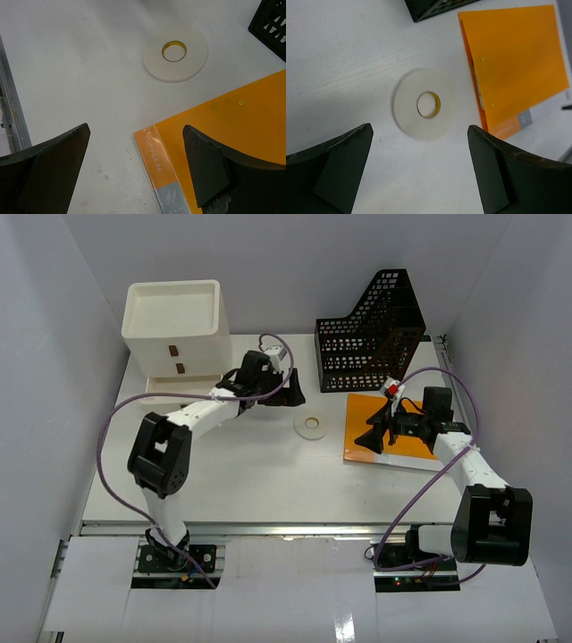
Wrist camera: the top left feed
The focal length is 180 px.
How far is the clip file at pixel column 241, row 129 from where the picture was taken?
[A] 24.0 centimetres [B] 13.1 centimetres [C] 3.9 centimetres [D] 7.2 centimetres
A
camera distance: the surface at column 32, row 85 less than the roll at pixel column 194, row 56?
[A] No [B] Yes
A
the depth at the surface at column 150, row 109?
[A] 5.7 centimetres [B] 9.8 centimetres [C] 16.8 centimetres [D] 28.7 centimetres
D
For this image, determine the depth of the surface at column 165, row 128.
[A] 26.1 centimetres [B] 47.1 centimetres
A
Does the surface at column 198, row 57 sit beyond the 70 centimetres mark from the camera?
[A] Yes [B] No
B
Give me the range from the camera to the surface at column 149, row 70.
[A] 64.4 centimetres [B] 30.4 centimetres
B
